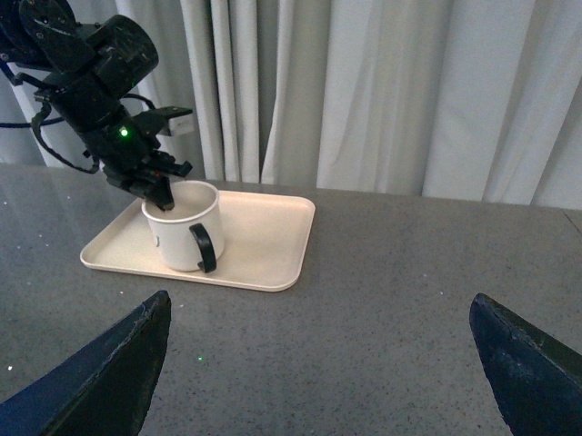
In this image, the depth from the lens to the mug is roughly 0.44m.
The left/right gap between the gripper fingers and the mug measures 0.13m left.
